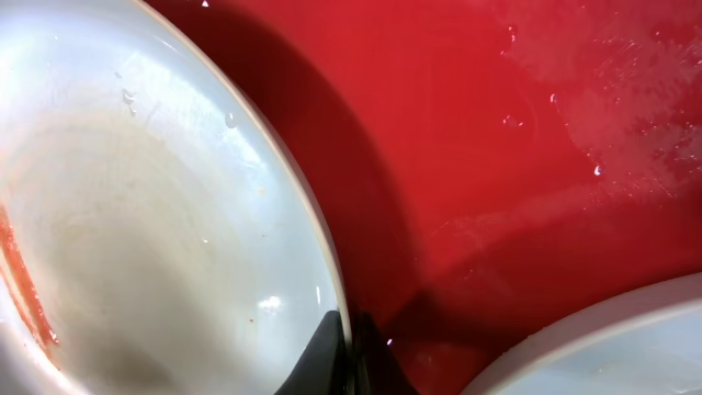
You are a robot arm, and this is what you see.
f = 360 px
> Looking at this photo, is the spot at pixel (495, 51) or the spot at pixel (196, 243) farther from where the picture was taken?
The spot at pixel (196, 243) is deeper.
> depth from camera for the spot at pixel (697, 196)
It's about 0.071 m away.
> Taking depth into account, what's the distance between the spot at pixel (91, 76) and the spot at pixel (428, 184)?
roughly 0.100 m
> how far away is the spot at pixel (358, 36) from the camera in this shot
Maybe 0.080 m.
> At what distance from the camera does the spot at pixel (91, 76) appear?
Roughly 0.101 m.
> So is the spot at pixel (428, 184) further from the camera than 0.15 m, would you say?
no
> depth of the spot at pixel (681, 360)
Close to 0.074 m.
